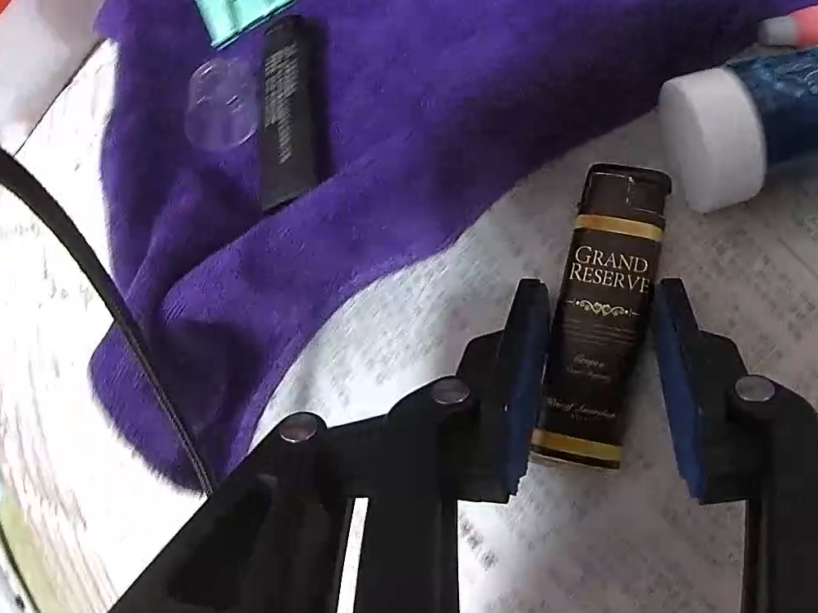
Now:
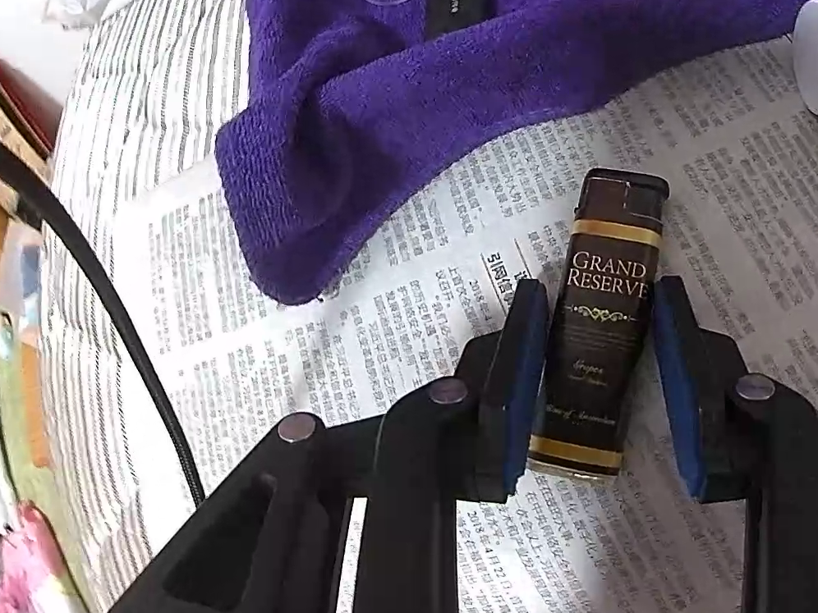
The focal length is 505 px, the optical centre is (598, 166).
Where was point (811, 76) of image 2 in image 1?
[684, 173]
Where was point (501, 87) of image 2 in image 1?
[335, 259]
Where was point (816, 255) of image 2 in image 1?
hidden
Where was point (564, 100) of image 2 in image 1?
[411, 247]
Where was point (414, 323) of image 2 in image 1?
hidden
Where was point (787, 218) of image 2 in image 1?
hidden
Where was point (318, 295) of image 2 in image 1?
hidden
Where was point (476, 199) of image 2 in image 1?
[347, 367]
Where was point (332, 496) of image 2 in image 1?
on the gripper
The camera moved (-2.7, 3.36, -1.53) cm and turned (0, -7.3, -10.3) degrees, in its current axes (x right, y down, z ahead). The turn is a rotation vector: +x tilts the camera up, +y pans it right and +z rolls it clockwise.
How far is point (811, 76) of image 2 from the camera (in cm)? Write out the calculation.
Same point in image 1: (684, 173)
Lens distortion: too large to triangulate
Depth ~ 14.4 cm
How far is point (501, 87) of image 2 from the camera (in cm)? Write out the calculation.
Same point in image 1: (335, 259)
Lens distortion: too large to triangulate
Depth ~ 13.3 cm
